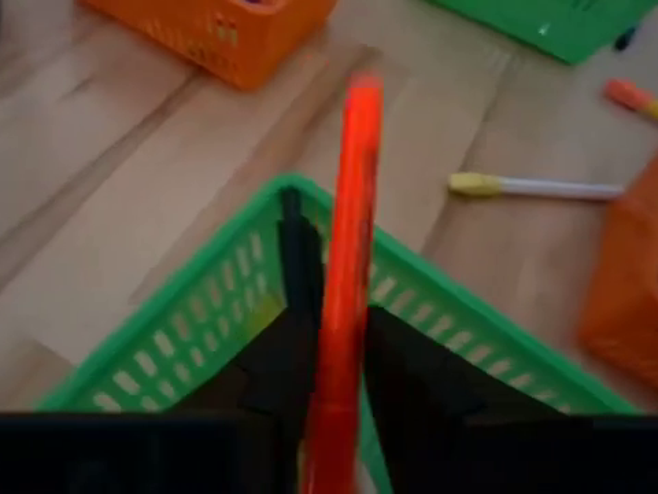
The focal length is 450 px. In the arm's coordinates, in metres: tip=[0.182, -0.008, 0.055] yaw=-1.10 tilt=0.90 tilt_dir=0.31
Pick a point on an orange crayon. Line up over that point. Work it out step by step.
Orange crayon: pixel (340, 261)
Spot straight below the gripper: (339, 328)
Gap right in the image ≈ -0.006 m
Gap up in the image ≈ 0.005 m
Image right, in the arm's axes = (cos(yaw), sin(yaw)) = (cos(-1.10), sin(-1.10)) = (0.454, -0.891)
Image up, in the arm's axes = (-sin(yaw), cos(yaw)) = (0.891, 0.454)
Move = gap right × image right + gap up × image up = -0.006 × (0.454, -0.891) + 0.005 × (0.891, 0.454) = (0.002, 0.008) m
Target = tip + move = (0.182, -0.008) + (0.002, 0.008) = (0.184, 0.000) m
Distance to move = √(0.002² + 0.008²) = 0.008 m
Lined up to begin with (within 0.02 m)? 0.008 < 0.02, so yes
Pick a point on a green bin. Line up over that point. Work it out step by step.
Green bin: pixel (200, 323)
Spot straight below the gripper: (339, 328)
Gap right in the image ≈ -0.035 m
Gap up in the image ≈ 0.013 m
Image right, in the arm's axes = (cos(yaw), sin(yaw)) = (cos(-1.10), sin(-1.10)) = (0.454, -0.891)
Image up, in the arm's axes = (-sin(yaw), cos(yaw)) = (0.891, 0.454)
Move = gap right × image right + gap up × image up = -0.035 × (0.454, -0.891) + 0.013 × (0.891, 0.454) = (-0.004, 0.037) m
Target = tip + move = (0.182, -0.008) + (-0.004, 0.037) = (0.178, 0.029) m
Distance to move = √((-0.004)² + 0.037²) = 0.037 m
Lined up to begin with (within 0.02 m)? 0.037 ≥ 0.02, so no
